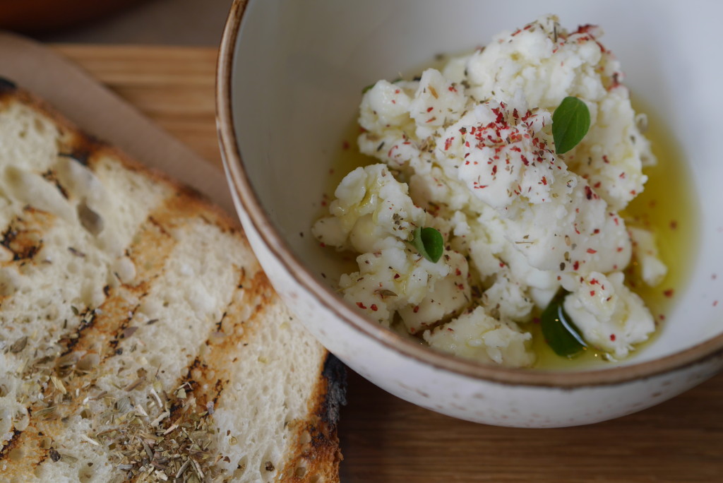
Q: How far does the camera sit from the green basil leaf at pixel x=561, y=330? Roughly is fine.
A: 202 mm
